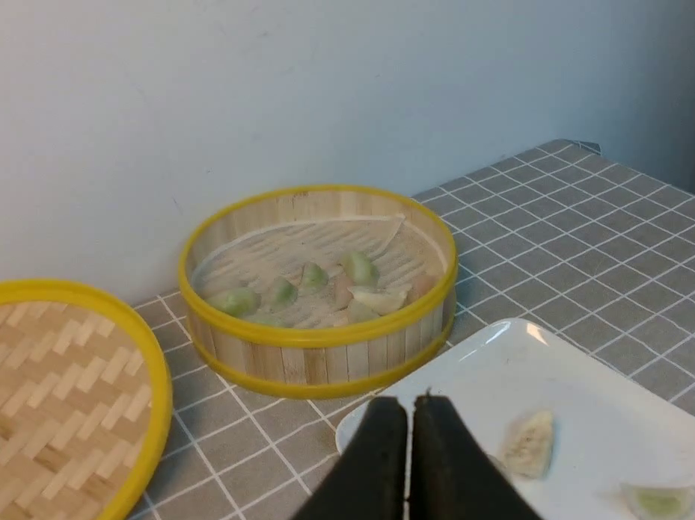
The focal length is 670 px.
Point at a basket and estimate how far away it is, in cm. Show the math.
Position in the image: (319, 361)
Endpoints: (181, 291), (454, 291)
Size in the image = 454 - 181 = 273 px
Physical size ≈ 23.6 cm
Distance from the camera = focal length · physical size / size in the image = 670 · 23.6 / 273 = 57.9 cm
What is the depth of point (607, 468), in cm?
51.1
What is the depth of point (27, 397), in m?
0.521
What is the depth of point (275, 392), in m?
0.566
